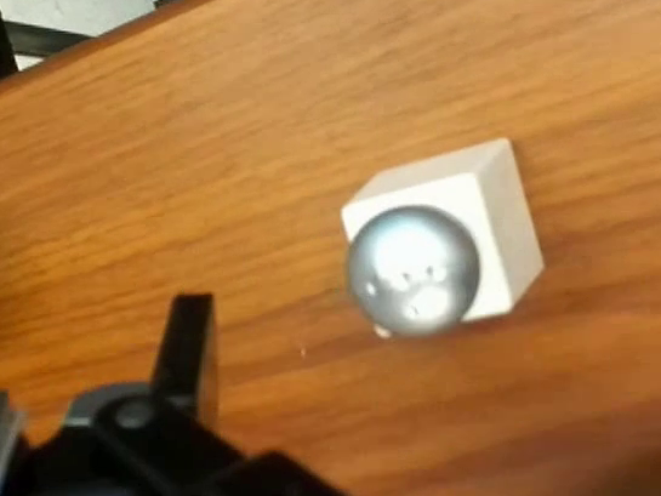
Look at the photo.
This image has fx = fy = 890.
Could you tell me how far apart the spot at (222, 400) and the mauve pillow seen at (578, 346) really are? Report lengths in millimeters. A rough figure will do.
No mauve pillow in view.
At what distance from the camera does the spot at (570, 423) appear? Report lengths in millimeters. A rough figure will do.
240
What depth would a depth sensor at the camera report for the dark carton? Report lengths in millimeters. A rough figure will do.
Not in the image.
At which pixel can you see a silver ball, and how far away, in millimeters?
(421, 267), 186mm
